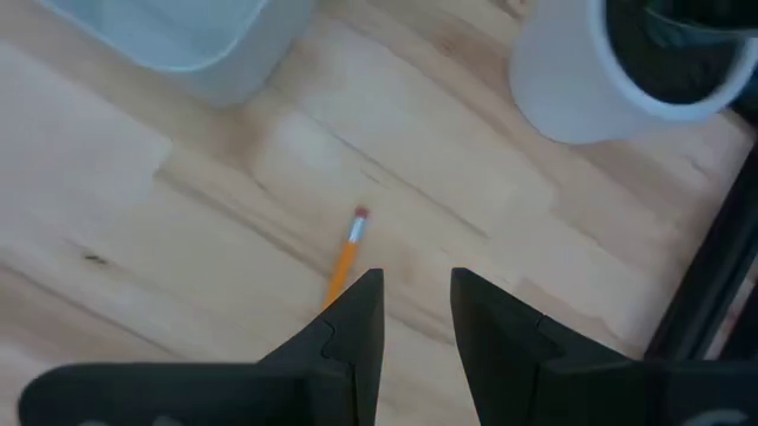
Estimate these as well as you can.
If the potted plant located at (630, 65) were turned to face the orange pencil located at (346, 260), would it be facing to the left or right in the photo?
left
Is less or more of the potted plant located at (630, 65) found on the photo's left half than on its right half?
less
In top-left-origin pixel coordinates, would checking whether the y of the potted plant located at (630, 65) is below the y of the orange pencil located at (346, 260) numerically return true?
yes
